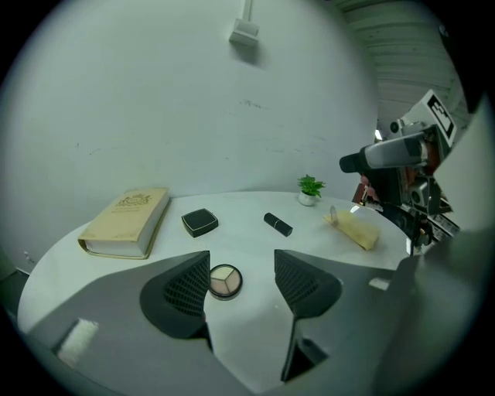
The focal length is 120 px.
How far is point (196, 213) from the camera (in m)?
0.267
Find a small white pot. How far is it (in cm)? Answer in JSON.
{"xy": [306, 199], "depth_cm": 37.0}
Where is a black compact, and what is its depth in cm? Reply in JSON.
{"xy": [199, 222], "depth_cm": 23.9}
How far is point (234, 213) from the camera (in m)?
0.312
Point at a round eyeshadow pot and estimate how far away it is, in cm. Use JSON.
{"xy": [226, 278], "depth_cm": 14.1}
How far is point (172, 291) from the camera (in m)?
0.045
